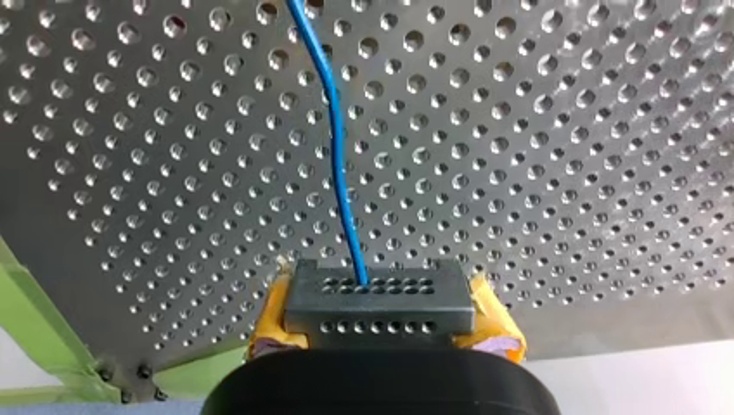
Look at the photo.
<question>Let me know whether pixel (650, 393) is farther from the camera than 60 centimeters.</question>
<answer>No</answer>
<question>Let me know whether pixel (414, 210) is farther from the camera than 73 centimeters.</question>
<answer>No</answer>
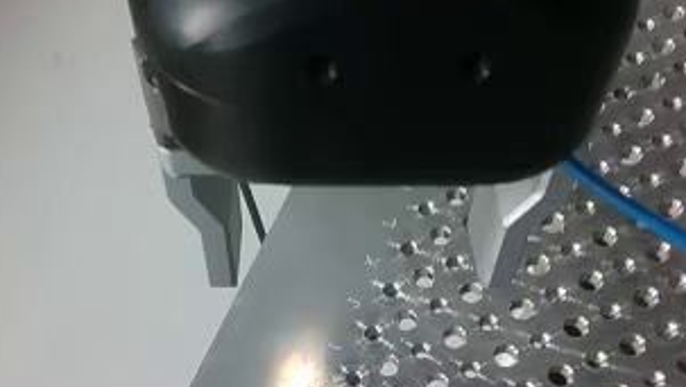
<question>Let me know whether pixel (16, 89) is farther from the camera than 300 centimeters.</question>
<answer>No</answer>
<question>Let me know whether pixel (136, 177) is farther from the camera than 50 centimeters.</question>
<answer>Yes</answer>
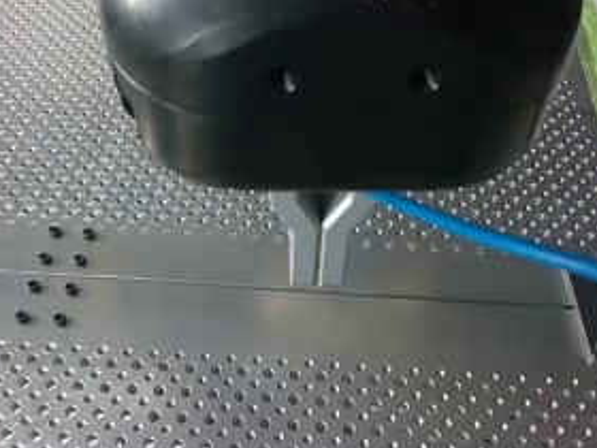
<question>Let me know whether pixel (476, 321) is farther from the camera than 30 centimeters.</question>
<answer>Yes</answer>
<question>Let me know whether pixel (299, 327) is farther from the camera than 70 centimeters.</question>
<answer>No</answer>
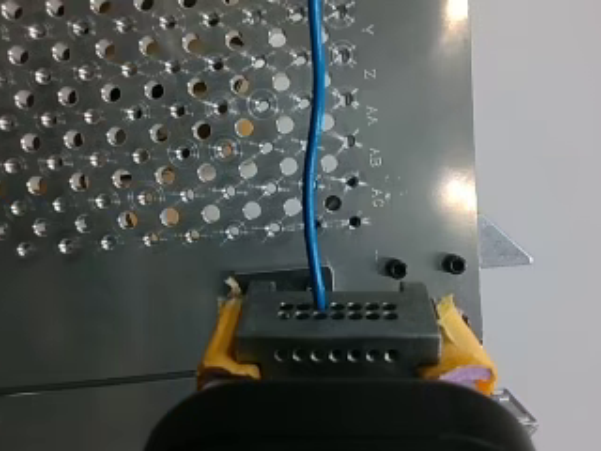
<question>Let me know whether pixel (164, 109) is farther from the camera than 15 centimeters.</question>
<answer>Yes</answer>
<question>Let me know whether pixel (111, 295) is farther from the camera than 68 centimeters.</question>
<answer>No</answer>
